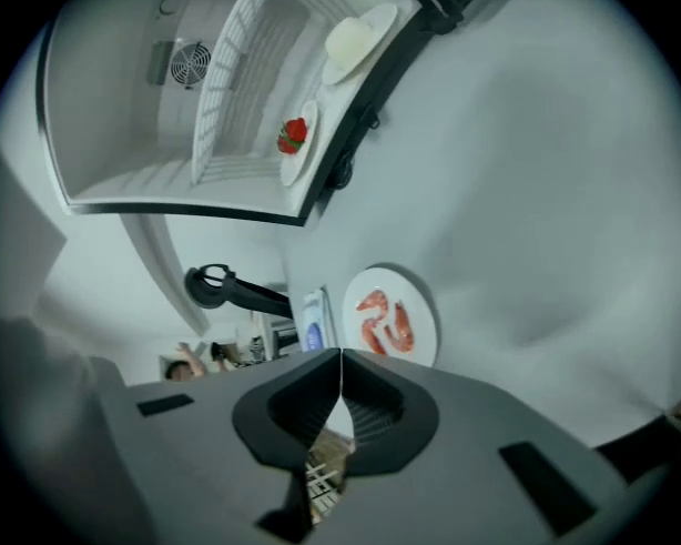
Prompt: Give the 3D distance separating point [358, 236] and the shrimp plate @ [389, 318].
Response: 12.6 centimetres.

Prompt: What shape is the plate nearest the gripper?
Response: It is round.

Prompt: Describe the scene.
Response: A dark gripper points over a pale surface where a plate holds pinkish-orange shrimp. Nearby is an open white compartment with a rack and two more plates, one with a red and green item and one with a pale rounded item. A person is partly visible in the background.

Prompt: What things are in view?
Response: Plates, shrimp, a red item with green, a pale rounded item, a white rack, a black gripper

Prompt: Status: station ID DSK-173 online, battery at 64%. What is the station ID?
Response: The station ID is DSK-173.

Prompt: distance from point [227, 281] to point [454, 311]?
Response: 65.6 centimetres.

